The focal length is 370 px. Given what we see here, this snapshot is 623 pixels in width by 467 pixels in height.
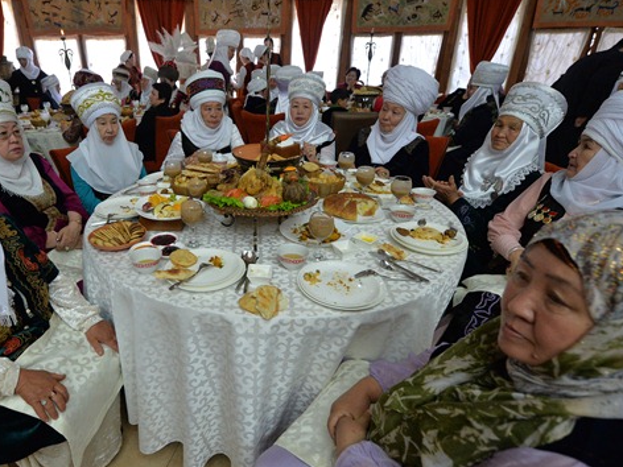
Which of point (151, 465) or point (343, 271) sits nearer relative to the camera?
point (343, 271)

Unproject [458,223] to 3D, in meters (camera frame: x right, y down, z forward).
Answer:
(0.87, -0.06, 2.32)

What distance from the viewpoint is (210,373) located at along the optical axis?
5.23 ft

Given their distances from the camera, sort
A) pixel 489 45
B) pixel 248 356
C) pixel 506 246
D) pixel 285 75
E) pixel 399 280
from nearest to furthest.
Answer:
pixel 248 356 → pixel 399 280 → pixel 506 246 → pixel 285 75 → pixel 489 45

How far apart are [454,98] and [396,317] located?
8.49 m

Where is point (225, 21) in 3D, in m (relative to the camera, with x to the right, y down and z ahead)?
(-2.76, -6.71, 11.56)

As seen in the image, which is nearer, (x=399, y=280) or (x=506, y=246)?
(x=399, y=280)

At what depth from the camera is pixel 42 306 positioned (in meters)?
1.73

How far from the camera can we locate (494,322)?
49.9 inches

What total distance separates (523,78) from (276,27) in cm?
745

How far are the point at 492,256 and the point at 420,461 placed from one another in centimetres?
182

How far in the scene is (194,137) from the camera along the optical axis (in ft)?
12.8

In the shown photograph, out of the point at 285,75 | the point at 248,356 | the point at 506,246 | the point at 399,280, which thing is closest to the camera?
the point at 248,356

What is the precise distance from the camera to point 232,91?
33.7ft

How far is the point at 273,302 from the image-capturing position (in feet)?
4.67

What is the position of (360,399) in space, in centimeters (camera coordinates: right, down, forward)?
(18, 63, 145)

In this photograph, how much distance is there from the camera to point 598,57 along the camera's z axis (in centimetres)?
564

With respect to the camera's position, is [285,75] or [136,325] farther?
[285,75]

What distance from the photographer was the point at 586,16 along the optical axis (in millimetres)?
9845

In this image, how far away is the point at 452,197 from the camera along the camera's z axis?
2874 millimetres

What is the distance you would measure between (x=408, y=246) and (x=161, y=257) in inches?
47.6

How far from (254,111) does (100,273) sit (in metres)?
5.39

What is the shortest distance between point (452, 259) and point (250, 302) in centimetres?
103
